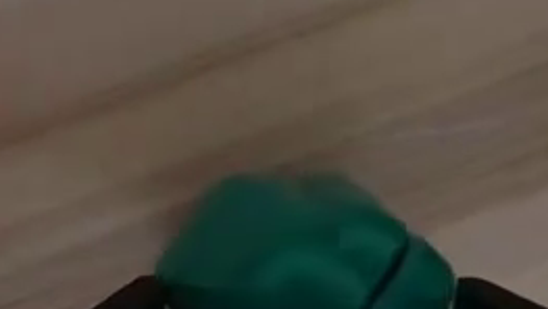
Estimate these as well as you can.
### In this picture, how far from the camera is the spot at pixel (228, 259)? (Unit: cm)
Roughly 10.2cm.

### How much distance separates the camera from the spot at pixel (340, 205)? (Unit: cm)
Roughly 10.4cm.

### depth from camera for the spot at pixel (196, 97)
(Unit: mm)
Roughly 125mm.

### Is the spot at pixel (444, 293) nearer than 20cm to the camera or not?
Yes.

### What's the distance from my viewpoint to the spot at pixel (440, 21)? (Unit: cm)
Roughly 12.9cm.

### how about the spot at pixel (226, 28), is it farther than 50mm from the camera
Yes.

